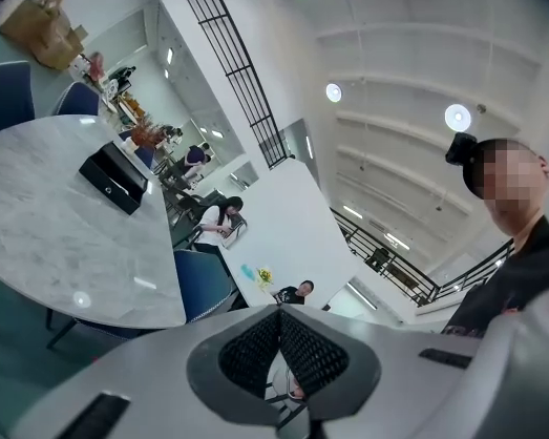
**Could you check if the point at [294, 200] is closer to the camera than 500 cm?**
Yes.

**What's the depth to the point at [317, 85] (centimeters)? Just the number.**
381.4

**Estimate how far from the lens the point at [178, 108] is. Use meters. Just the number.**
3.980

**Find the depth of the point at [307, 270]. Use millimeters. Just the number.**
2639

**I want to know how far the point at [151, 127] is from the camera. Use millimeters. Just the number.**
723

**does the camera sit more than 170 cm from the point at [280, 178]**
Yes.

